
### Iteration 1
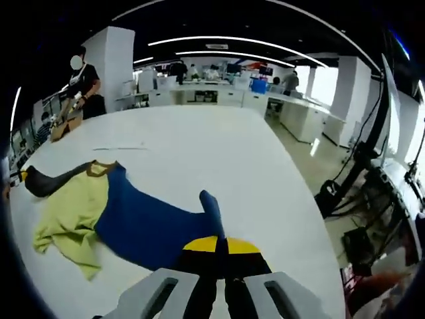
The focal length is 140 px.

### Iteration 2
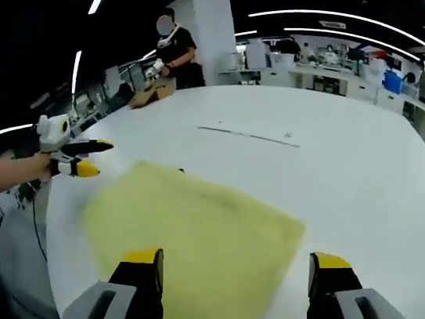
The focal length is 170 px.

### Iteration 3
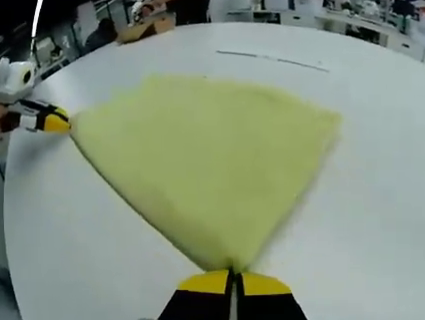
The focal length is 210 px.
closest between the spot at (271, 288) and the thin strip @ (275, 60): spot at (271, 288)
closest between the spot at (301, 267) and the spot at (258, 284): spot at (258, 284)
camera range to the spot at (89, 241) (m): 0.146
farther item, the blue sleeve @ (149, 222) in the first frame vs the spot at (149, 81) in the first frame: spot at (149, 81) in the first frame
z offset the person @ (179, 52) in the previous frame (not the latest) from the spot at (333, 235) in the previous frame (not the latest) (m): 1.091
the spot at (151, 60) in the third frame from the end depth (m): 4.181
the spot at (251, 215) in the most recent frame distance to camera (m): 0.136
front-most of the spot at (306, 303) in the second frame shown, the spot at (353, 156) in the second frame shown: spot at (306, 303) in the second frame shown
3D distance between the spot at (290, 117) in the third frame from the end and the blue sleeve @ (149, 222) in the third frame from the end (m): 3.203
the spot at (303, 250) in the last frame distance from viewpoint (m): 0.119
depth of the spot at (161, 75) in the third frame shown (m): 0.402
